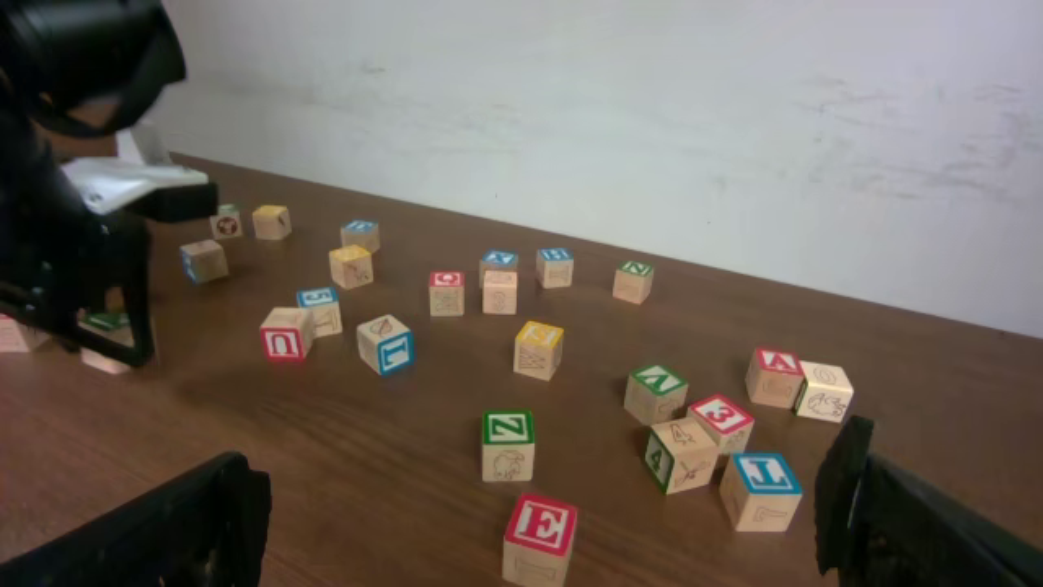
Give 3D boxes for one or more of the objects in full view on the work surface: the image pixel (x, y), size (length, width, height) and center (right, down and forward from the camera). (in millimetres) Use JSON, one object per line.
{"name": "wooden alphabet block", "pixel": [507, 437], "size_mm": [30, 25, 31], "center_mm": [-9, 95, 323]}

